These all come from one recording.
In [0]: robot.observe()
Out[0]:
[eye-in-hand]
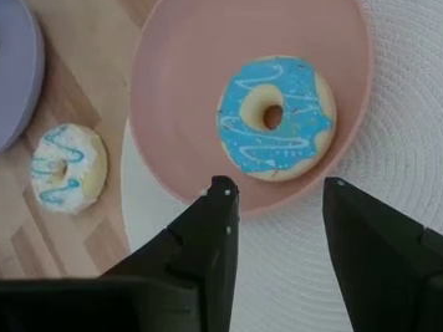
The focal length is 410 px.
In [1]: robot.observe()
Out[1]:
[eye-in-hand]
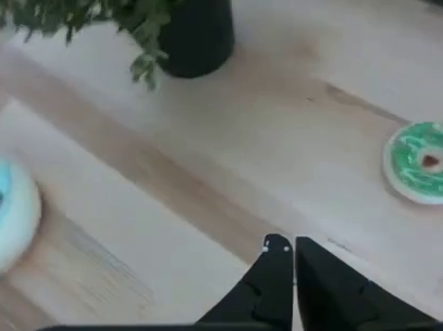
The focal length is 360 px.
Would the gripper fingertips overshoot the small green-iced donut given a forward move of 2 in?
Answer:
No
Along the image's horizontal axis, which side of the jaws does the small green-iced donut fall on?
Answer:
Right
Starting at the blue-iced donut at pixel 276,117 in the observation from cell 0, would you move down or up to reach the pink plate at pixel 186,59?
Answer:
Up
